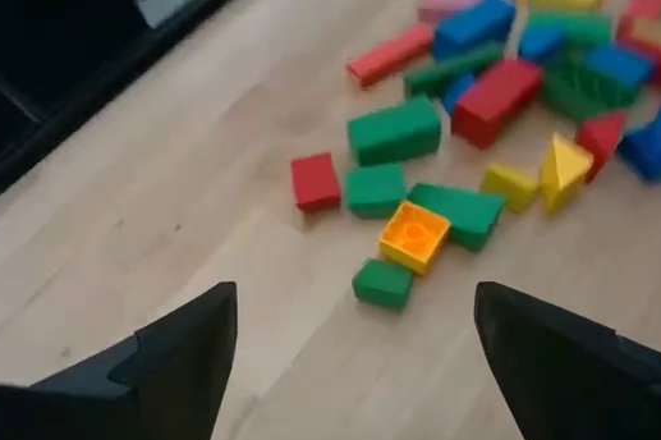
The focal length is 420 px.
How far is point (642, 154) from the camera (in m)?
0.256
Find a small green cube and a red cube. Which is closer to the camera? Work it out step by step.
Small green cube: pixel (385, 283), depth ≈ 24.2 cm
Red cube: pixel (313, 182), depth ≈ 28.3 cm
Compare the depths: 24.2 < 28.3
Closer to the camera: small green cube
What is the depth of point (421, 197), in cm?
27.4
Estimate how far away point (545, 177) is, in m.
0.261
